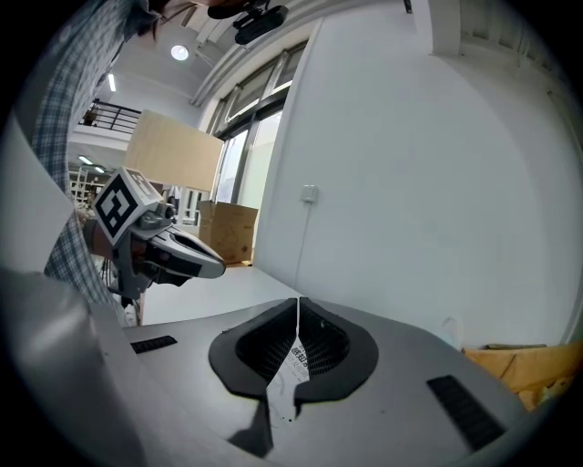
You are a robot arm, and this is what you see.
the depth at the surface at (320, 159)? 69.8 centimetres
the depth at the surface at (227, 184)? 194.4 centimetres
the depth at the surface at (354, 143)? 58.5 centimetres
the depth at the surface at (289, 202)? 80.7 centimetres
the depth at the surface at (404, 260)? 45.8 centimetres
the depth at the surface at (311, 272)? 70.3 centimetres
